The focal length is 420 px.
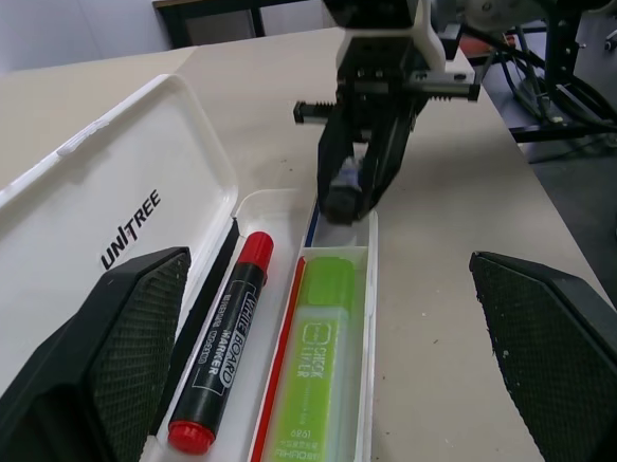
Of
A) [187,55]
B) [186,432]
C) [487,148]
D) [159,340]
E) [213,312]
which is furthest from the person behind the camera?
[187,55]

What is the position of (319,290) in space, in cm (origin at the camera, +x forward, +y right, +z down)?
(20.4, 0.5, 2.9)

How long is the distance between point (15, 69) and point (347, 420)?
95.5 centimetres

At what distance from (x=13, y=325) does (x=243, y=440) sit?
0.095 metres

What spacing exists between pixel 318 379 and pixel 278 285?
81 mm

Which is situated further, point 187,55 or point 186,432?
point 187,55

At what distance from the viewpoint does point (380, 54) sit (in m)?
0.214

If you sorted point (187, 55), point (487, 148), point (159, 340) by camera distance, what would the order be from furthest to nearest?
point (187, 55), point (487, 148), point (159, 340)

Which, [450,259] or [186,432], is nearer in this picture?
[186,432]

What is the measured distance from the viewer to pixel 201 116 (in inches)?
9.55

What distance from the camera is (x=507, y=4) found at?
0.251m

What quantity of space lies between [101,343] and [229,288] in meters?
0.151

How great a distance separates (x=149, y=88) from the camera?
19.9 cm

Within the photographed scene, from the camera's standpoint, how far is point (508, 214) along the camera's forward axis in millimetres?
261

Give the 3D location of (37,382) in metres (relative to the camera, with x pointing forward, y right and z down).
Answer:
(0.056, -0.037, 0.021)

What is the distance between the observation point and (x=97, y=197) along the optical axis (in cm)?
16.5

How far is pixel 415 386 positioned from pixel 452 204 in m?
0.134

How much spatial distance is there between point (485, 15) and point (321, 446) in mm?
259

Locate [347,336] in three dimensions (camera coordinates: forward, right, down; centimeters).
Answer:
(18.7, 1.8, 4.8)

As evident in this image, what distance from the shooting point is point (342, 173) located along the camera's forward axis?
0.210 m

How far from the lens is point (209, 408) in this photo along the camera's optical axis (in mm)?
160

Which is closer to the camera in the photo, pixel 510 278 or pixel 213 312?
pixel 510 278

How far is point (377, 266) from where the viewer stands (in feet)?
0.724
